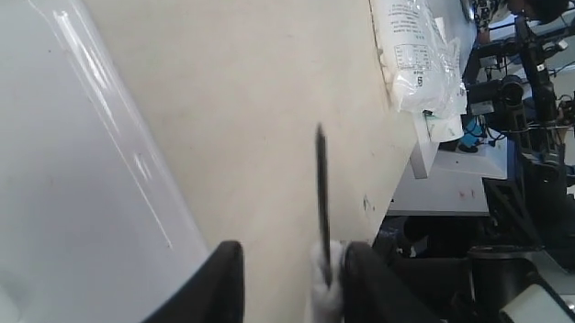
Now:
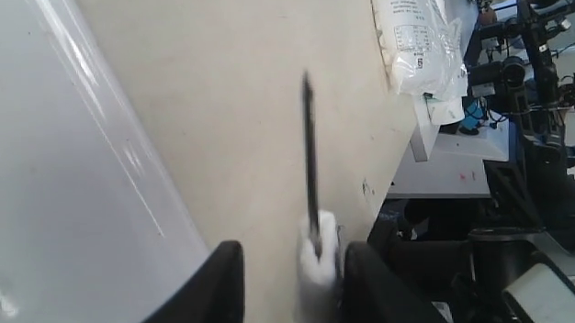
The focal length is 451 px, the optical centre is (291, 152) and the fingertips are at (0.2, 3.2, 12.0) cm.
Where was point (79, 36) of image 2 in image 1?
[97, 55]
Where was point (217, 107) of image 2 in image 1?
[223, 123]
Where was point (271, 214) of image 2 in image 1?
[275, 228]
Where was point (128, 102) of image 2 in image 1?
[141, 118]
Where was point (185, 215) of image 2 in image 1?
[192, 227]
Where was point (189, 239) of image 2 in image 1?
[196, 250]
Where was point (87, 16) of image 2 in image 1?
[103, 36]
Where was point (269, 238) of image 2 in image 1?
[273, 252]
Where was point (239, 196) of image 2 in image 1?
[244, 210]
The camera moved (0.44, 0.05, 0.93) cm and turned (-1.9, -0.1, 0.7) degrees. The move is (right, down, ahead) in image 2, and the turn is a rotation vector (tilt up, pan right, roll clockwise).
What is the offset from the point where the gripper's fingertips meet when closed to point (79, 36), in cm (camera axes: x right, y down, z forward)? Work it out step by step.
Same point in image 1: (97, 55)
Lens distortion: small
With the camera's turn undone = (97, 55) rotated by (1.9, 0.1, -0.7) degrees = (95, 42)
Parallax in x = 95 - 79 = 16 px
Pixels from centre = 95 - 291 = -196 px
Depth = (focal length · move right - pixels from centre · move ahead) / parallax = (451 · 0.44 - (-196) · 0.93) / 16 = (198.44 - (-182.28)) / 16 = 380.72 / 16 = 23.8 cm
Right of the camera = (x - centre x) · depth / focal length = (79 - 291) · 23.8 / 451 = -11.2 cm
Down from the camera = (y - centre y) · depth / focal length = (36 - 152) · 23.8 / 451 = -6.1 cm
Offset = (right, down, depth) - fingertips = (-11.2, -6.1, 23.8) - (0.2, 3.2, 12.0) = (-11.4, -9.3, 11.8) cm
Between the fingers? no
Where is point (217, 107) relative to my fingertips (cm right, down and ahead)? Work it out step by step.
Same point in image 1: (223, 123)
Lens distortion: small
With the camera's turn undone = (223, 123) rotated by (1.9, 0.1, -0.7) degrees = (223, 109)
Parallax in x = 223 - 217 = 6 px, too small to triangulate
Depth by eye ≈ 34.7 cm
Right of the camera = (x - centre x) · depth / focal length = (217 - 291) · 34.7 / 451 = -5.7 cm
Down from the camera = (y - centre y) · depth / focal length = (107 - 152) · 34.7 / 451 = -3.5 cm
Offset = (right, down, depth) - fingertips = (-5.7, -3.5, 34.7) - (0.2, 3.2, 12.0) = (-5.9, -6.7, 22.7) cm
Between the fingers? no
